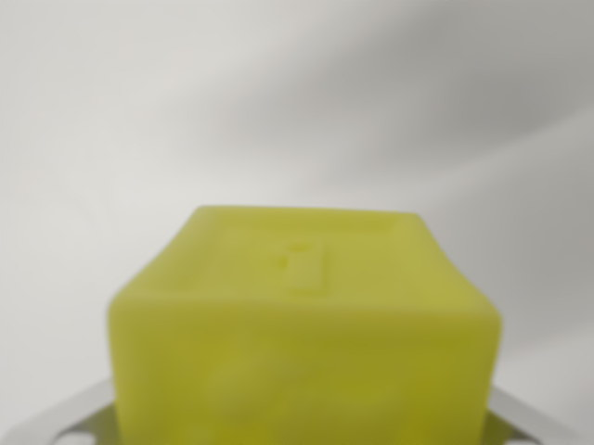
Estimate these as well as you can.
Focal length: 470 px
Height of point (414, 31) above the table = 0 cm
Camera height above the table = 27 cm
